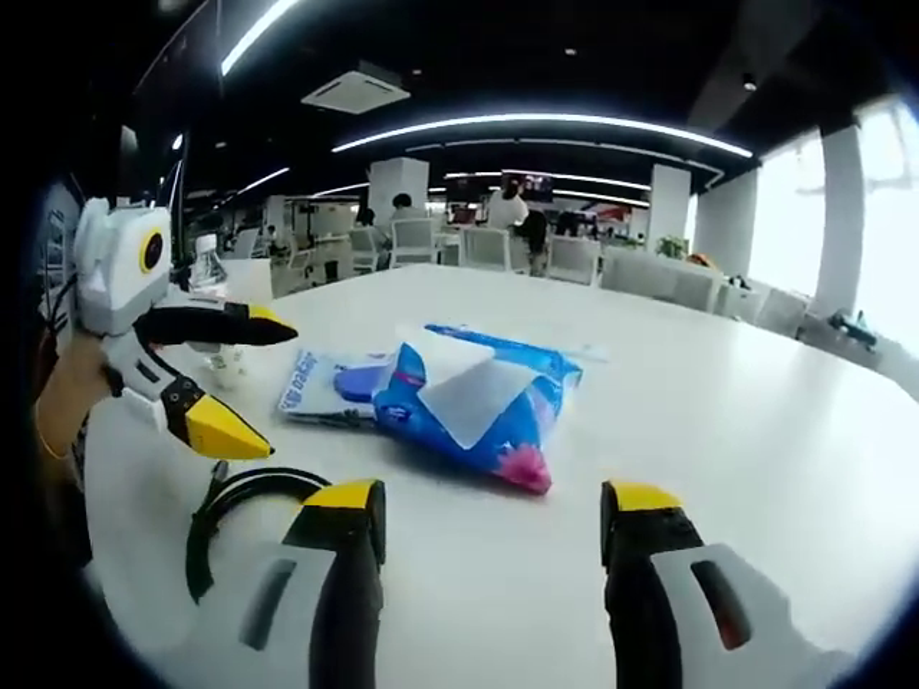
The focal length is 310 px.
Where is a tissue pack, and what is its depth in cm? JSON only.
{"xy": [474, 395], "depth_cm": 19.2}
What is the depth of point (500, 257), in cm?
233.3
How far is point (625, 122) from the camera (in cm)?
265.5
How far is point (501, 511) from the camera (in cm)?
17.4
